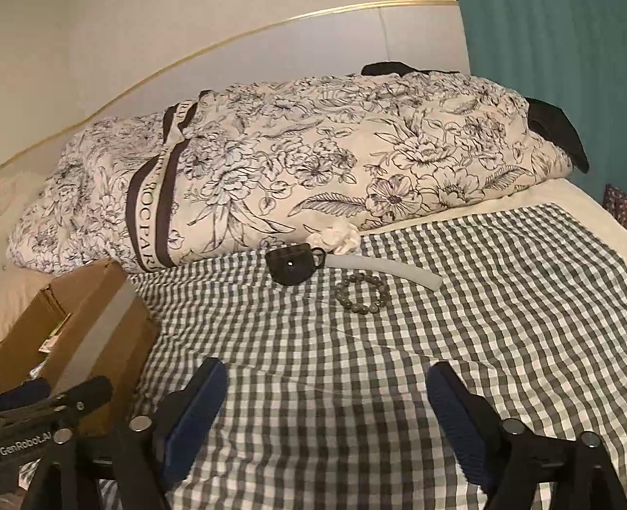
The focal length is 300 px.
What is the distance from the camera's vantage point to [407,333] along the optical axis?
0.321 meters

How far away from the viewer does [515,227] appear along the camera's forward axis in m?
0.408

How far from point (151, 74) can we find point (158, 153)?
87.9 cm

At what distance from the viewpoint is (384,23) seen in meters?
0.919

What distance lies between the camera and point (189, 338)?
408mm

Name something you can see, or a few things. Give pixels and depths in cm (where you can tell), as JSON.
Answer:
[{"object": "small black case", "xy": [292, 264], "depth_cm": 45.5}, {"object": "white tube", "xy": [388, 267], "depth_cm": 42.2}, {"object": "teal curtain", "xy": [598, 75]}, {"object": "white scrunchie", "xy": [336, 240], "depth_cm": 47.9}, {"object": "bead bracelet", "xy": [361, 292]}]

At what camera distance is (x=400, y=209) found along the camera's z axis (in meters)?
0.517

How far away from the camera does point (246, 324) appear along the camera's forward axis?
0.407m

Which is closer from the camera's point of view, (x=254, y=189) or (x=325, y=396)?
(x=325, y=396)

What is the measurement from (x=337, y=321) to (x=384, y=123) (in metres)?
0.424

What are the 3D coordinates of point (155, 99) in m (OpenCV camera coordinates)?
(-0.804, -0.801, 1.233)

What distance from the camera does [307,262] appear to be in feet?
1.512

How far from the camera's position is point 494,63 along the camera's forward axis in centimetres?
91.7

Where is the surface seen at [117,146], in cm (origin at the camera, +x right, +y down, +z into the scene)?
(-62.5, -35.9, 77.4)

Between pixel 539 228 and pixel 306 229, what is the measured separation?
39.7 cm

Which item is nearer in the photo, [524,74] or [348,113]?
[348,113]

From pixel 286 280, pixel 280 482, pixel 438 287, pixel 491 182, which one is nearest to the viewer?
pixel 280 482

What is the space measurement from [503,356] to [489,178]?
382 millimetres
